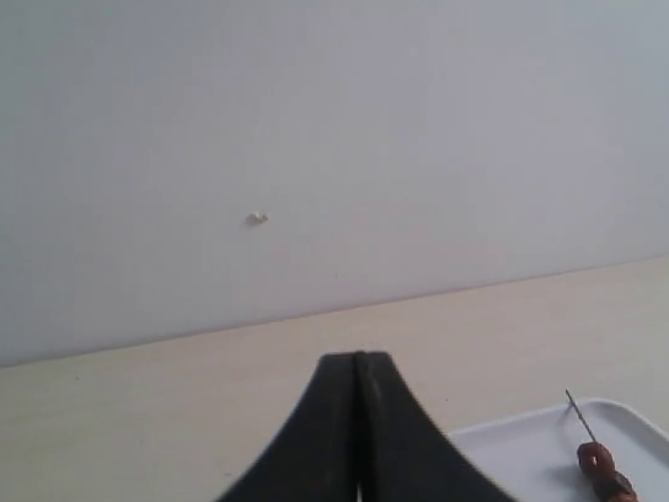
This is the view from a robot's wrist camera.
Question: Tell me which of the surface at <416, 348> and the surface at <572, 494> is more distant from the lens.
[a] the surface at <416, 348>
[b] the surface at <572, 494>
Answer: [a] the surface at <416, 348>

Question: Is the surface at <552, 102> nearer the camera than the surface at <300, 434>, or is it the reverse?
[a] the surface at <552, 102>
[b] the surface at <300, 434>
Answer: [b] the surface at <300, 434>

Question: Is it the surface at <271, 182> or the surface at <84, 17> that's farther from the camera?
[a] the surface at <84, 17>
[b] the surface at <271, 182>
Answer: [b] the surface at <271, 182>

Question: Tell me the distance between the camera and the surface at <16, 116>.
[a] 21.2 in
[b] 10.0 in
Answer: [a] 21.2 in

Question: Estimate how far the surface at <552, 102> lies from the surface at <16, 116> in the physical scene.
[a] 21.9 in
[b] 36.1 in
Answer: [a] 21.9 in

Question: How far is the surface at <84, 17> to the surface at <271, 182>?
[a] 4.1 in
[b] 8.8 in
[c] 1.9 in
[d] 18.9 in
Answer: [b] 8.8 in

